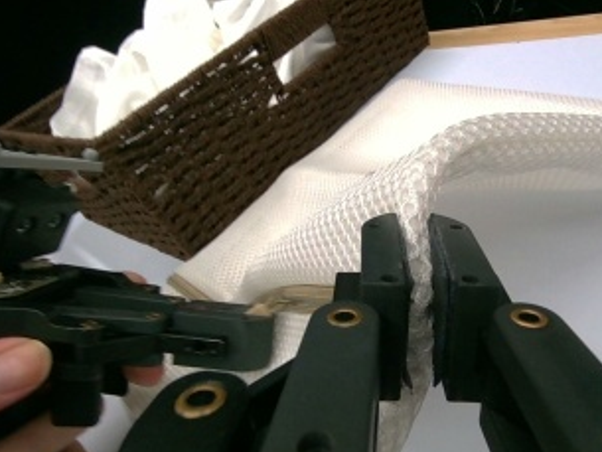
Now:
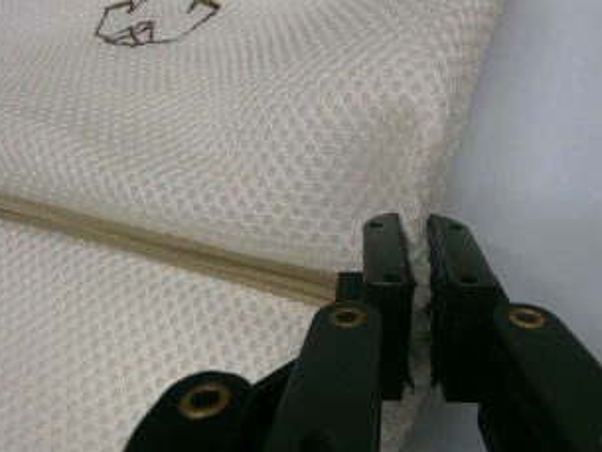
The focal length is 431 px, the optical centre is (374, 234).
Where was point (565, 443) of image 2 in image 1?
on the gripper
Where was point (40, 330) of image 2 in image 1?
hidden
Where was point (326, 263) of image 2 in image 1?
hidden
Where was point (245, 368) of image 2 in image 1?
out of view
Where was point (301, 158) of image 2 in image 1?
hidden
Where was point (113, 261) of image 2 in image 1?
hidden
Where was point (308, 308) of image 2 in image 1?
hidden
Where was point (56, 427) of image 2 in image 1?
out of view
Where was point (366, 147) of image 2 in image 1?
hidden
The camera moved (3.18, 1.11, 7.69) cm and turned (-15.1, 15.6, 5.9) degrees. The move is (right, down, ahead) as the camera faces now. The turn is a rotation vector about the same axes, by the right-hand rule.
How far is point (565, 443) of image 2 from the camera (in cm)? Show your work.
Match in image 1: it moves with the camera, so can't triangulate
Estimated depth ≈ 4.8 cm
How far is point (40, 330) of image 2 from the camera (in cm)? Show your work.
Match in image 1: hidden, so can't triangulate
Estimated depth ≈ 13.6 cm
